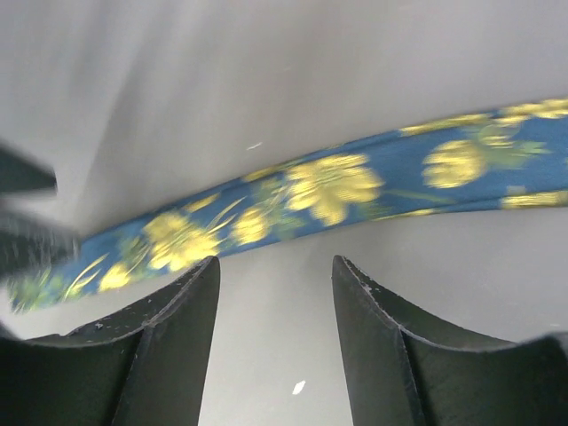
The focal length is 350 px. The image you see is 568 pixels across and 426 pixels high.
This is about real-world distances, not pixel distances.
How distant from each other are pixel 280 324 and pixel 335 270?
79mm

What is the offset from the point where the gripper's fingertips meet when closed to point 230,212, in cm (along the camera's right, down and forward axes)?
(-2.6, -2.2, 4.4)

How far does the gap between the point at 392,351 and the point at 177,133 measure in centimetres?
18.4

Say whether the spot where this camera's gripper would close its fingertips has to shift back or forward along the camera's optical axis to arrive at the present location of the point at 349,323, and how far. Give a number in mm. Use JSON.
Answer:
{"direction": "back", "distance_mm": 36}

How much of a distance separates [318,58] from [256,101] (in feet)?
0.134

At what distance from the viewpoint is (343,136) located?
184 mm

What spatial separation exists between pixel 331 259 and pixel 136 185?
0.440 feet

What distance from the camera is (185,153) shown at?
0.213 m

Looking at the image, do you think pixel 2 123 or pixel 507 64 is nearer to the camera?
pixel 507 64

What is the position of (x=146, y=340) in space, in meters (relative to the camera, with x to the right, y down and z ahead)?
(-0.027, 0.024, 0.068)

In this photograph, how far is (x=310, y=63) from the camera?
0.186 meters

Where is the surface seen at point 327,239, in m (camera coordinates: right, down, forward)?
(0.024, 0.013, 0.192)

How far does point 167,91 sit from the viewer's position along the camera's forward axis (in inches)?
8.36

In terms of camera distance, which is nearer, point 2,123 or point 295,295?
point 295,295

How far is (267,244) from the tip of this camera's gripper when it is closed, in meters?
0.042

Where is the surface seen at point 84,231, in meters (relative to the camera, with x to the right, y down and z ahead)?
(-0.139, 0.011, 0.241)

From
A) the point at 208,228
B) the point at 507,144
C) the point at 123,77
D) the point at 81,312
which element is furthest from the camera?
the point at 81,312

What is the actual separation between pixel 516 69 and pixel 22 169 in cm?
25.0

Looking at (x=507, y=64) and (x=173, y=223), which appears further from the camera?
(x=173, y=223)

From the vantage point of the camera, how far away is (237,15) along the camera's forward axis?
0.195 metres

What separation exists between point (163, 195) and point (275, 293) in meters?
0.093

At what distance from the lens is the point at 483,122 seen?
162mm

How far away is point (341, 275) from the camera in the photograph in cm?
12.8

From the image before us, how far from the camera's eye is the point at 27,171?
183 millimetres

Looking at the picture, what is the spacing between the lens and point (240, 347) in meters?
0.213

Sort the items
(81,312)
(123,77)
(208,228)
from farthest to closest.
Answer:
(81,312) → (123,77) → (208,228)

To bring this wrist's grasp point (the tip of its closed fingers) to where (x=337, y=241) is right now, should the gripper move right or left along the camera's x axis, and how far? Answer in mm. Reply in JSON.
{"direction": "right", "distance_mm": 33}
